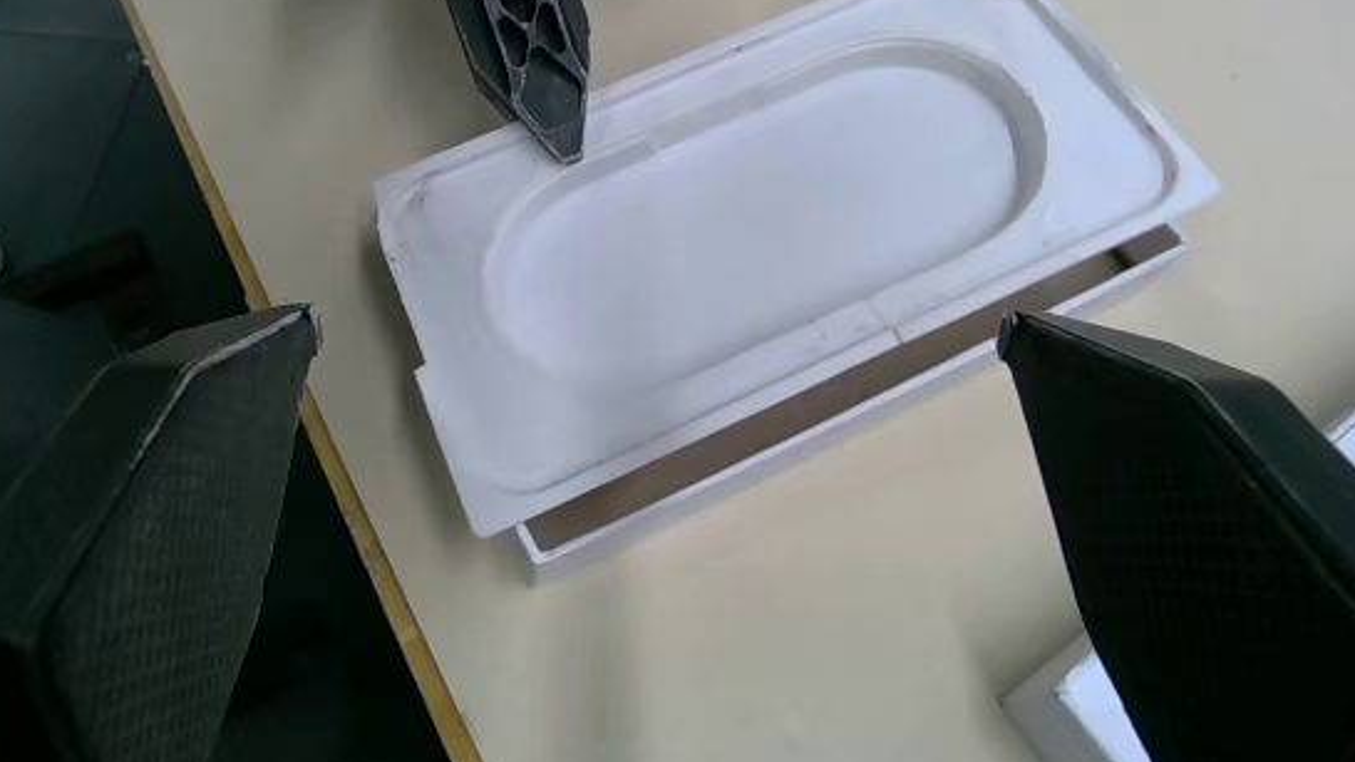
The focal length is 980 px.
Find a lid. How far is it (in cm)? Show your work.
Pixel: (830, 184)
Endpoints: (426, 364), (1099, 51)
Size in pixels = sqrt((1099 - 426)^2 + (364 - 51)^2) = 742 px
True size: about 17.1 cm
Depth = focal length * true size / size in pixels = 980 * 17.1 / 742 = 22.6 cm
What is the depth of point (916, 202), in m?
0.218
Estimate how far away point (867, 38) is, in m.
0.237
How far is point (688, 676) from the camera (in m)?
0.199
